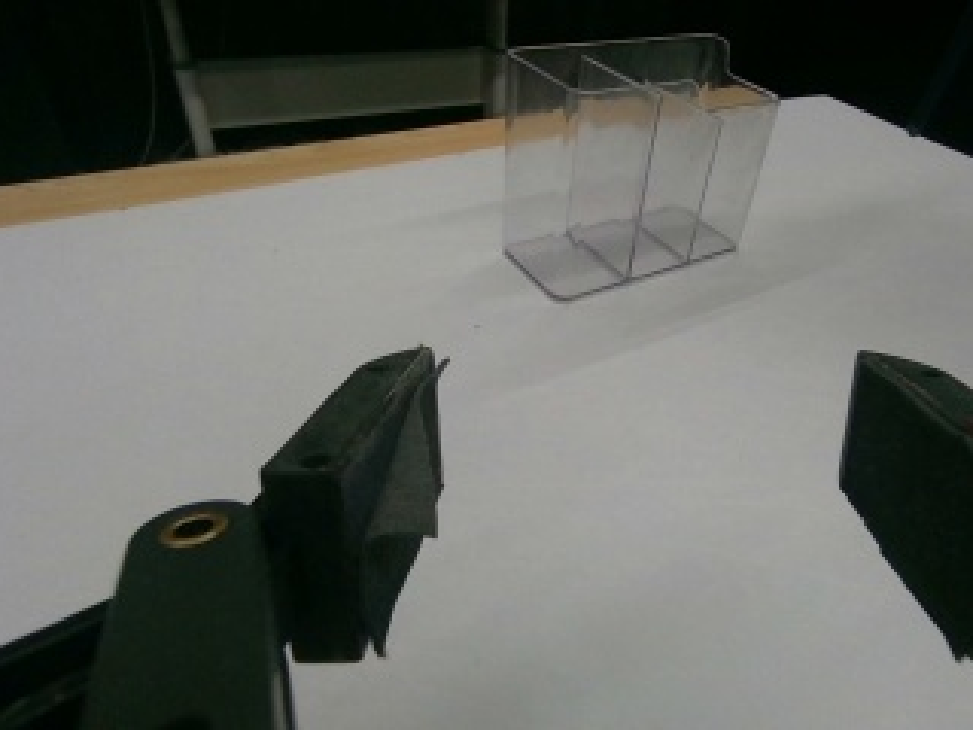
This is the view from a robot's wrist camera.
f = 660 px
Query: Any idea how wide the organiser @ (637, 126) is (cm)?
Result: 13.4 centimetres
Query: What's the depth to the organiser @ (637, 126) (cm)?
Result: 28.3 centimetres
